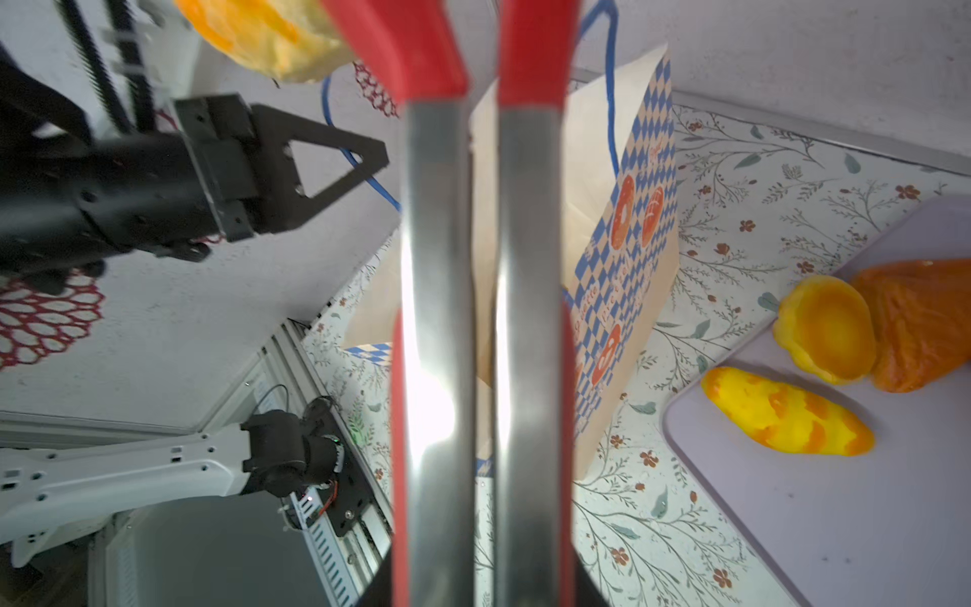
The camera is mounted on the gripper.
1. Looking at the yellow loaf, how wide is it?
(A) 1.2 inches (B) 2.3 inches (C) 4.4 inches
B
2. What distance is the cup-shaped bun from the camera at?
(A) 12.3 inches (B) 6.5 inches
A
3. How far is the cup-shaped bun at pixel x=827, y=328 to the yellow loaf at pixel x=788, y=418?
(A) 3.4 inches (B) 6.4 inches
A
